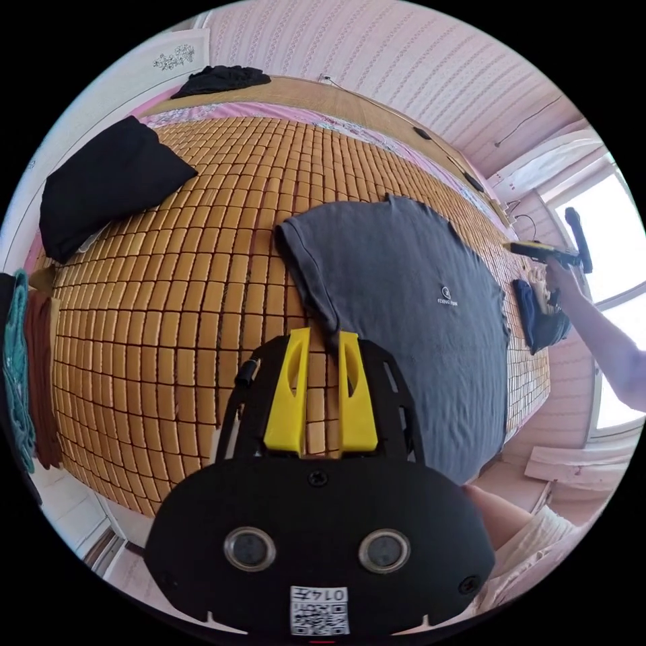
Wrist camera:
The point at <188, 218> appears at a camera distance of 211mm.
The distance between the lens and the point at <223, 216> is 228mm.
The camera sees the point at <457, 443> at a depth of 279mm.
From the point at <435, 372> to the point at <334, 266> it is 243mm.
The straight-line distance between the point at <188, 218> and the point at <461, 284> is 556mm.
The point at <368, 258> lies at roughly 292mm from the camera.
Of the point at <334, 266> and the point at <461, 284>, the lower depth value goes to the point at <334, 266>.
